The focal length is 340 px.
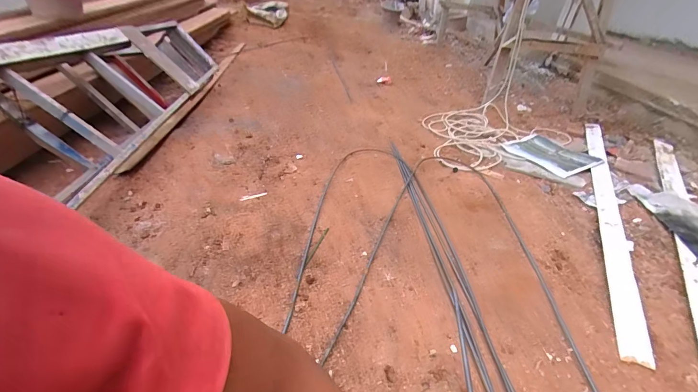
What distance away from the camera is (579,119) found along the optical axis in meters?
1.921

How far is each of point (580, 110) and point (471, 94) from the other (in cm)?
62.0

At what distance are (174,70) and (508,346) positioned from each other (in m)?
1.619

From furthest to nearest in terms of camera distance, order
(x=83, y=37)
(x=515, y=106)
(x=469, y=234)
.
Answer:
(x=515, y=106), (x=83, y=37), (x=469, y=234)

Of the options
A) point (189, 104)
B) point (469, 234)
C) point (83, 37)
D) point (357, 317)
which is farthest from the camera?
point (189, 104)

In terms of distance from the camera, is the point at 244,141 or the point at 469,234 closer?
the point at 469,234

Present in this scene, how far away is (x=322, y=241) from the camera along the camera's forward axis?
36.04 inches

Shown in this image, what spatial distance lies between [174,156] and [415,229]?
91.7 centimetres

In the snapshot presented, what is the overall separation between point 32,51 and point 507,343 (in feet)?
5.082

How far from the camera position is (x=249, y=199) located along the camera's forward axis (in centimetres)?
107.5

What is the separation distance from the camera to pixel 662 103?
73.01 inches

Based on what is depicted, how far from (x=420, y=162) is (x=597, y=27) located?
1402 mm

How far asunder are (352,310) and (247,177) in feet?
2.229

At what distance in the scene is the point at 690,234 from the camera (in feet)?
3.548

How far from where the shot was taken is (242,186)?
1.157 metres

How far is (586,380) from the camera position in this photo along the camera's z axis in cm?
68.3

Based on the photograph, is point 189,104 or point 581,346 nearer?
point 581,346

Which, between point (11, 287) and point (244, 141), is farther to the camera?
point (244, 141)

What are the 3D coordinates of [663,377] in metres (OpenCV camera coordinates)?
(0.652, 0.377, 0.707)

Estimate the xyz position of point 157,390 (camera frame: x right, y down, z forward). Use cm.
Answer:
(-9.1, 9.3, 16.2)

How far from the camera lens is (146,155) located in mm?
1271

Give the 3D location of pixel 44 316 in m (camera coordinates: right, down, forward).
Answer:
(-0.115, 0.046, 0.128)

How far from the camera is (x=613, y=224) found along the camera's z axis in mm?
1118
